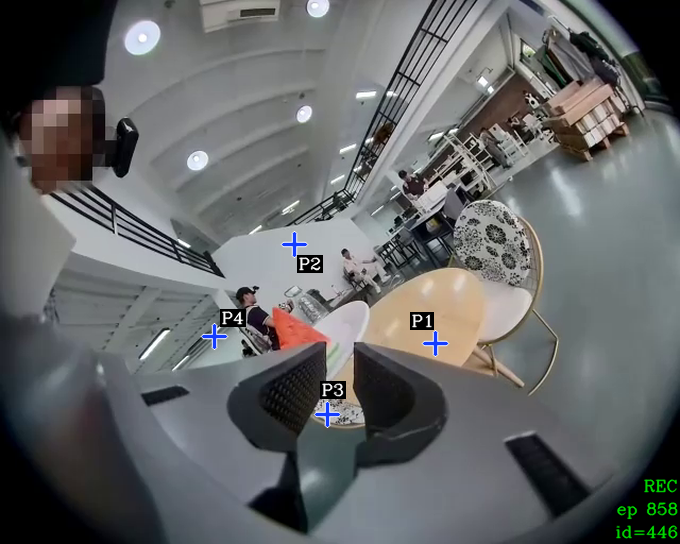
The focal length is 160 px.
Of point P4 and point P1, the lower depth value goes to point P1.
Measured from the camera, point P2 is 4.15 m away.
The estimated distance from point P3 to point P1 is 0.55 m.
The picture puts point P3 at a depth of 0.52 m.
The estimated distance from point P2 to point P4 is 3.81 m.
